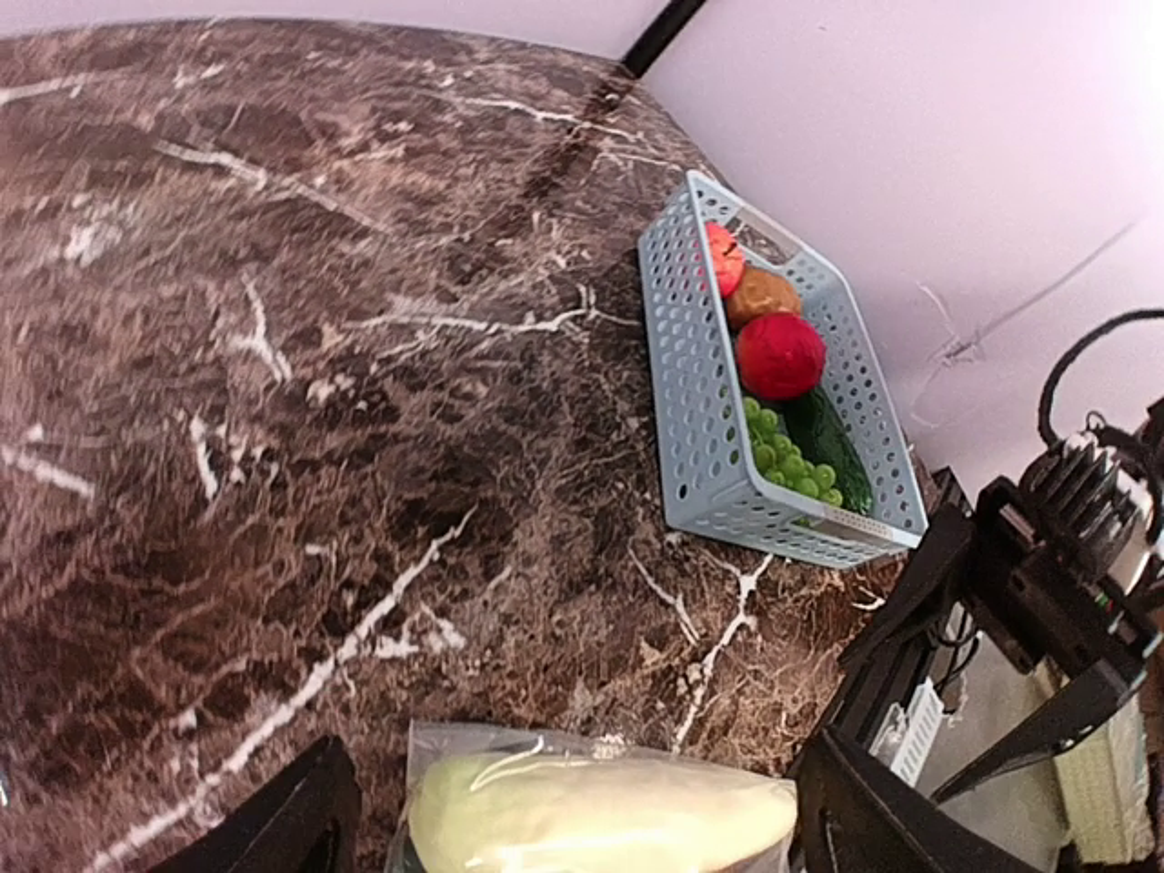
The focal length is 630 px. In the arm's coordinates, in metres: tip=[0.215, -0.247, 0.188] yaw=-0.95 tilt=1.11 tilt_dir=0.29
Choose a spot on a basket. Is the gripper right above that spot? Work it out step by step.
Basket: at (717, 495)
Where the gripper would land: (340, 780)
Offset right in the picture ≈ 0.173 m
Offset up in the picture ≈ 0.158 m
Picture right, in the arm's axes = (cos(yaw), sin(yaw)) = (cos(-0.95), sin(-0.95)) = (0.582, -0.813)
Picture up, in the arm's axes = (-sin(yaw), cos(yaw)) = (0.813, 0.582)
Move = offset right × picture right + offset up × picture up = 0.173 × (0.582, -0.813) + 0.158 × (0.813, 0.582) = (0.229, -0.049) m
Target = tip + move = (0.215, -0.247) + (0.229, -0.049) = (0.444, -0.296) m
Length of the move = √(0.229² + (-0.049)²) = 0.234 m
Lined up (within 0.02 m)? 0.234 ≥ 0.02, so no
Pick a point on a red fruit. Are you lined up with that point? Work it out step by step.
Red fruit: at (777, 346)
Where the gripper would land: (340, 780)
Offset right in the picture ≈ 0.255 m
Offset up in the picture ≈ 0.302 m
Picture right, in the arm's axes = (cos(yaw), sin(yaw)) = (cos(-0.95), sin(-0.95)) = (0.582, -0.813)
Picture up, in the arm's axes = (-sin(yaw), cos(yaw)) = (0.813, 0.582)
Move = offset right × picture right + offset up × picture up = 0.255 × (0.582, -0.813) + 0.302 × (0.813, 0.582) = (0.394, -0.032) m
Target = tip + move = (0.215, -0.247) + (0.394, -0.032) = (0.609, -0.279) m
Length of the move = √(0.394² + (-0.032)²) = 0.395 m
Lined up (within 0.02 m)? 0.395 ≥ 0.02, so no
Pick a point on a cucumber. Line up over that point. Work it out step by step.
Cucumber: at (813, 426)
Where the gripper would land: (340, 780)
Offset right in the picture ≈ 0.324 m
Offset up in the picture ≈ 0.270 m
Picture right, in the arm's axes = (cos(yaw), sin(yaw)) = (cos(-0.95), sin(-0.95)) = (0.582, -0.813)
Picture up, in the arm's axes = (-sin(yaw), cos(yaw)) = (0.813, 0.582)
Move = offset right × picture right + offset up × picture up = 0.324 × (0.582, -0.813) + 0.270 × (0.813, 0.582) = (0.408, -0.106) m
Target = tip + move = (0.215, -0.247) + (0.408, -0.106) = (0.623, -0.353) m
Length of the move = √(0.408² + (-0.106)²) = 0.422 m
Lined up before moving (within 0.02 m)? 0.422 ≥ 0.02, so no
